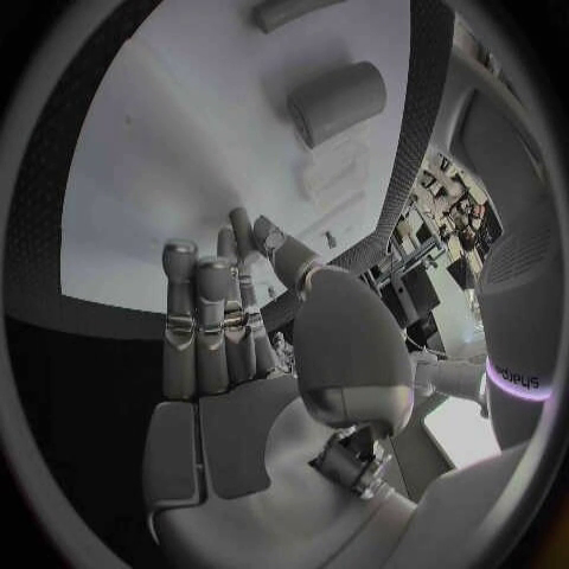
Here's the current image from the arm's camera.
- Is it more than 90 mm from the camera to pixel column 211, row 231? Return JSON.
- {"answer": true}
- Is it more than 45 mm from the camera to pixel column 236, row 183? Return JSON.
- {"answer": true}
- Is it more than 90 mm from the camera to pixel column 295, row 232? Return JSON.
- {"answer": true}
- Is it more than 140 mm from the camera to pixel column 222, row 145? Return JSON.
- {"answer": false}
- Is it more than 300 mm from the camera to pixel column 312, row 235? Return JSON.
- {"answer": false}
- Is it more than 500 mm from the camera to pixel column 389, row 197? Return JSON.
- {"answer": false}
